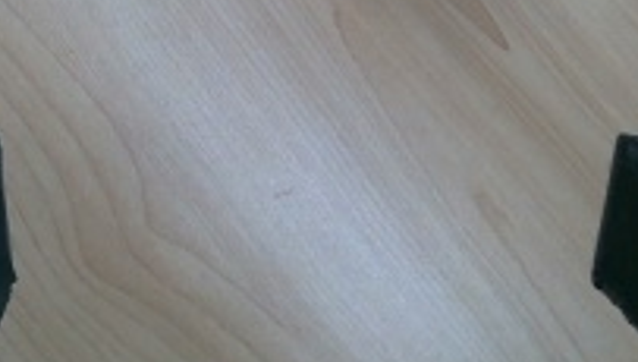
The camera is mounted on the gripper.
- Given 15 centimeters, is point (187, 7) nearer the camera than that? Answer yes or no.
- No
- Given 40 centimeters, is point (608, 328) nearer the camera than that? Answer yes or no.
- Yes
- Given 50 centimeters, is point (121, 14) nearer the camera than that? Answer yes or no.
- Yes
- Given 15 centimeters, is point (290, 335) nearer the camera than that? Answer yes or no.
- No
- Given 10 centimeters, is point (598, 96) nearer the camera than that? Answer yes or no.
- No
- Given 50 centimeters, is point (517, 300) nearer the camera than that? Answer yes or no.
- Yes
